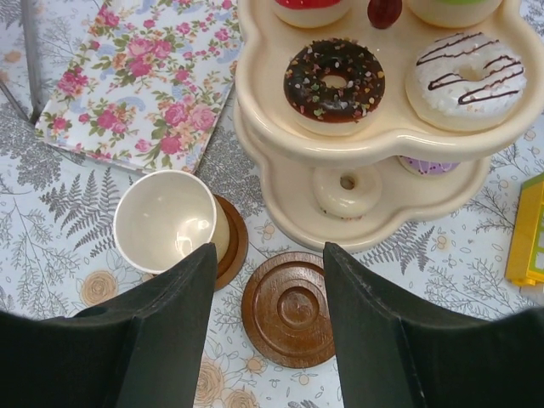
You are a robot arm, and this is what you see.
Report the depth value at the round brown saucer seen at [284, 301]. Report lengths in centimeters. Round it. 33 cm
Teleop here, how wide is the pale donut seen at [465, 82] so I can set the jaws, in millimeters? 65 mm
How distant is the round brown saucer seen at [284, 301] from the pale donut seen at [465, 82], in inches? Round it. 9 in
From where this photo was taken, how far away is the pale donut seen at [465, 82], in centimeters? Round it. 20 cm
